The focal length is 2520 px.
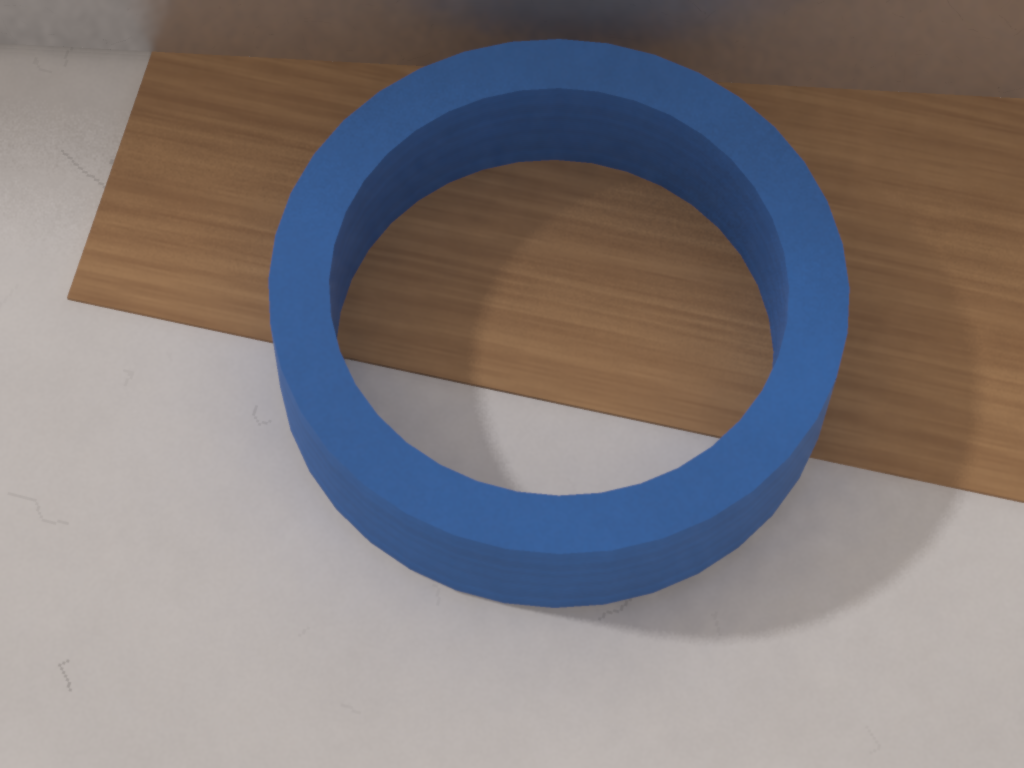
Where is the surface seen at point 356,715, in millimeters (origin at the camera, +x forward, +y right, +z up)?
(409, -25, -54)

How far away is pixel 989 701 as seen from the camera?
41.2cm

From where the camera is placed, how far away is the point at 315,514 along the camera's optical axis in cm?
42.4

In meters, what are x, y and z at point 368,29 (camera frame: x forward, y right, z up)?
(0.452, -0.026, 0.064)

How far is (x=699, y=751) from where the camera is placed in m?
0.407

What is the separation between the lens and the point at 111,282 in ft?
1.449

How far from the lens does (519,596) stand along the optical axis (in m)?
0.413

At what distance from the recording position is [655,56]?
435mm

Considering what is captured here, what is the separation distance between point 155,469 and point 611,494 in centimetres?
8.1

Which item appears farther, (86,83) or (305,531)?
(86,83)

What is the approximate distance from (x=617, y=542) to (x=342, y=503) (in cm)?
5.0

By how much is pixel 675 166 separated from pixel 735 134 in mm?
18

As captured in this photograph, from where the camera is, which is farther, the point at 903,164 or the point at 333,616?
the point at 903,164

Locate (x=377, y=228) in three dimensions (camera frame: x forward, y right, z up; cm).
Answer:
(44.3, -2.4, 2.7)

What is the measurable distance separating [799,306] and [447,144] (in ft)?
0.229

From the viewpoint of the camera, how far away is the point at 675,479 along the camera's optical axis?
401 millimetres

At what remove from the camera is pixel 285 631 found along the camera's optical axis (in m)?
0.415

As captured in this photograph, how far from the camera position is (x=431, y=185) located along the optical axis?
0.448m

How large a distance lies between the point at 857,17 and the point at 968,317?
56mm

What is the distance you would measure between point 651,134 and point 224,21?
0.080 meters
